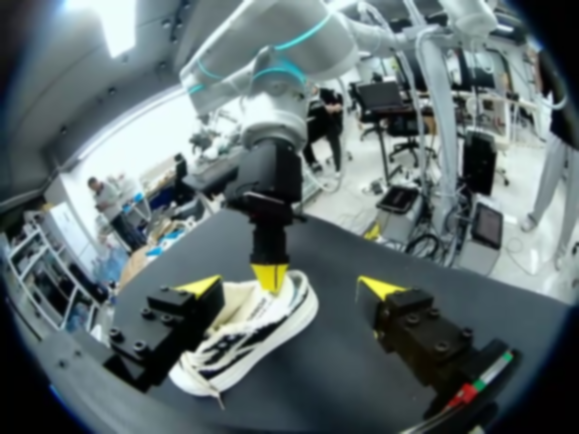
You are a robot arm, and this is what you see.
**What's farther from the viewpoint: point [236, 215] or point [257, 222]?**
point [236, 215]

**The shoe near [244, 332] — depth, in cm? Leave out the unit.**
15.7

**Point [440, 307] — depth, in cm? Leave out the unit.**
16.5

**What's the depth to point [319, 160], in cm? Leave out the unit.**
290.5

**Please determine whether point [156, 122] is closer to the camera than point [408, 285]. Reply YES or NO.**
NO

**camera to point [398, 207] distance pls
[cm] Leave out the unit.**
93.0

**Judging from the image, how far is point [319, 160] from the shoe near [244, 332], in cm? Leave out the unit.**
294.4

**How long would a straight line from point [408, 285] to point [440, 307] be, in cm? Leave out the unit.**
6.1

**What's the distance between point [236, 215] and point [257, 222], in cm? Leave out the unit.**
38.6

